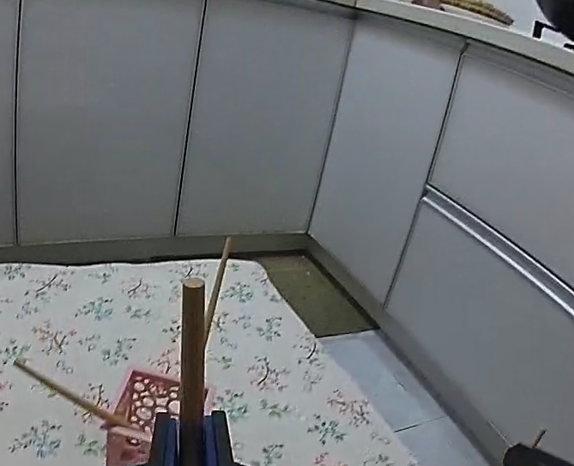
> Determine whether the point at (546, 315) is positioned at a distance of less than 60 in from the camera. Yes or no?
yes
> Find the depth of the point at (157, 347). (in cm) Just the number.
60.1
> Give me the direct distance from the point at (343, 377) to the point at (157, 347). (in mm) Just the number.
232
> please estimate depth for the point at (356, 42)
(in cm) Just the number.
131.0
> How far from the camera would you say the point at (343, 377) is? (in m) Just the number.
0.636
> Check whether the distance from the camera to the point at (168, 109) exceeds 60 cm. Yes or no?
yes
